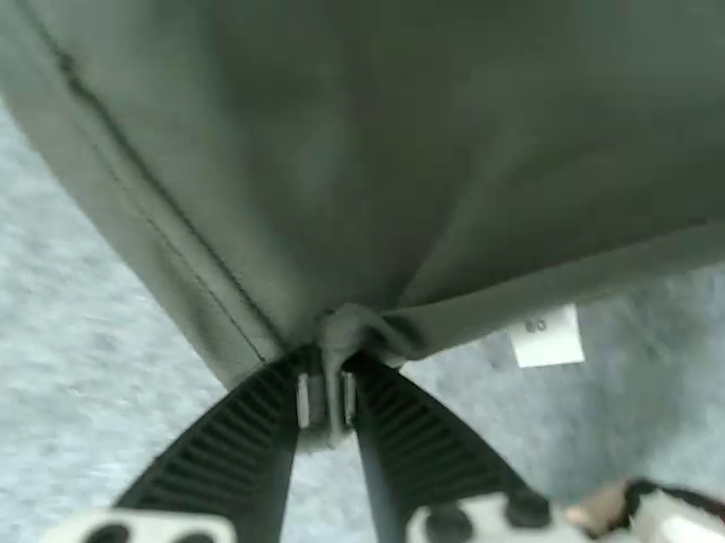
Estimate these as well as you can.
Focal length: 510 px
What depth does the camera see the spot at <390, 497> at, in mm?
85 mm
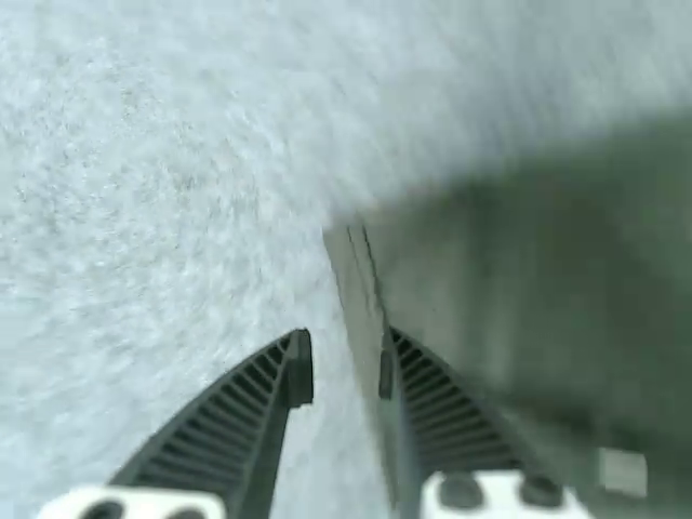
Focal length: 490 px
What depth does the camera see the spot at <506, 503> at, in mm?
73 mm
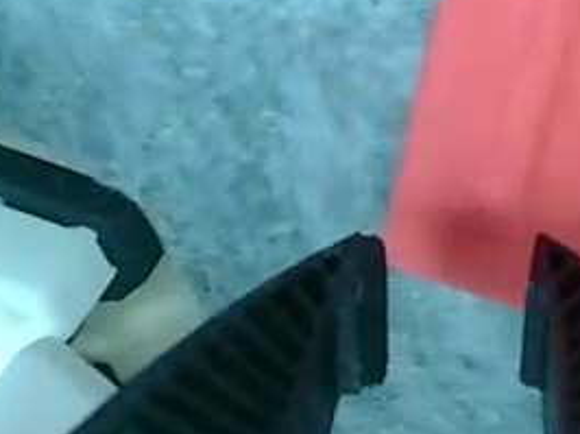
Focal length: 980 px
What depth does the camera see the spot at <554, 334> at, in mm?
108 mm
